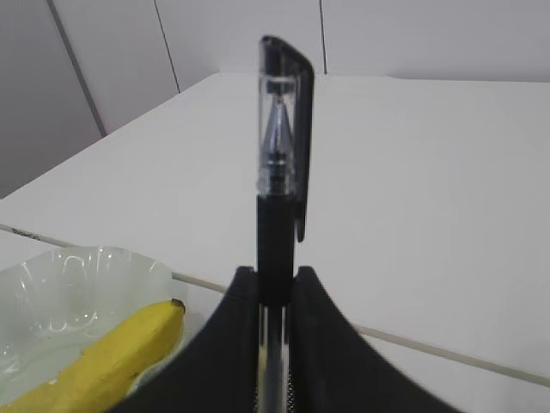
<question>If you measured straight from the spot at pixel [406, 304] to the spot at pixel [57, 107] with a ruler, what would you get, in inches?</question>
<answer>48.0 in</answer>
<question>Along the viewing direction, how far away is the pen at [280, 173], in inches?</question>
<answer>4.0 in</answer>
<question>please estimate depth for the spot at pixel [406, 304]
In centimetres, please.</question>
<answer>35.4 cm</answer>
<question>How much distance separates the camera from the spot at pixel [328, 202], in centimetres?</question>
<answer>49.6 cm</answer>
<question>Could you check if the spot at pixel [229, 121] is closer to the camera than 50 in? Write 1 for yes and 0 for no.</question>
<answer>1</answer>
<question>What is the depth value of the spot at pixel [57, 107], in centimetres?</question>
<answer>125.0 cm</answer>
